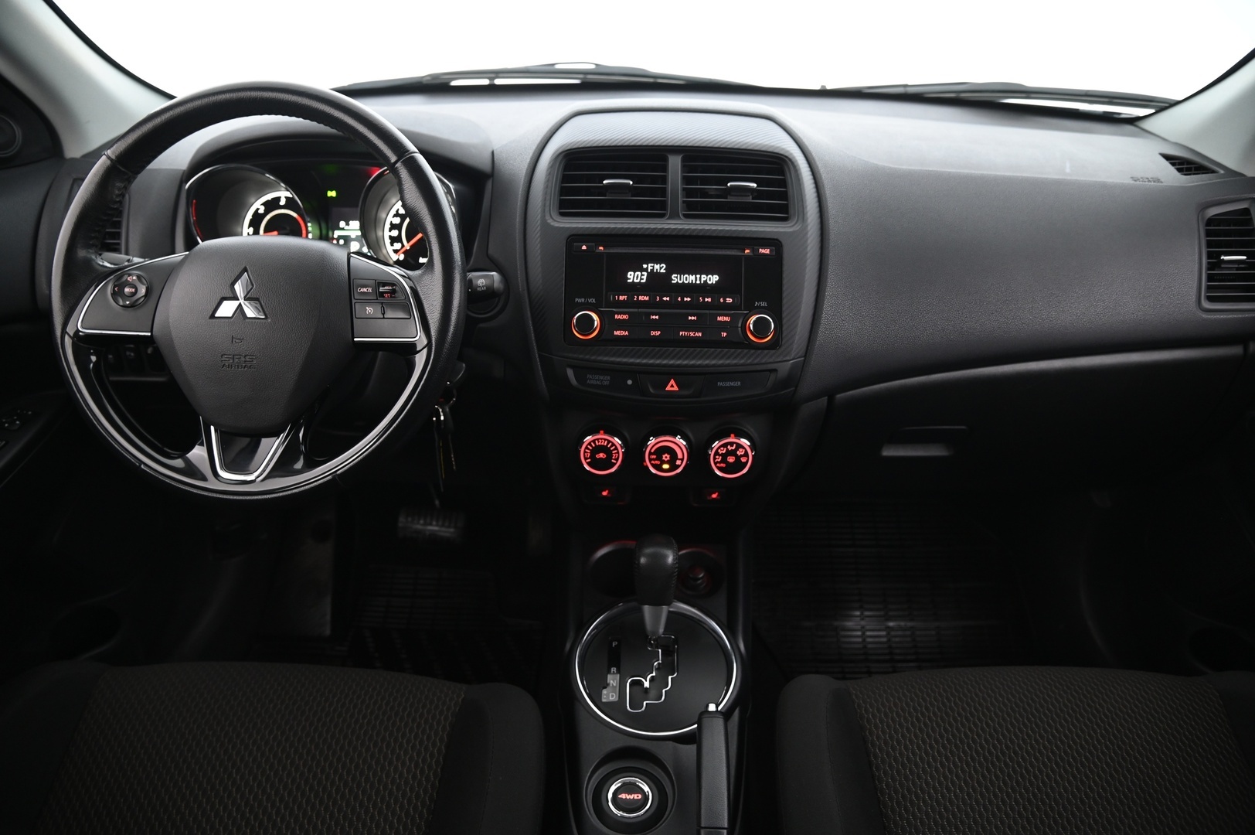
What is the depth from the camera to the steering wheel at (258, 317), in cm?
75.2
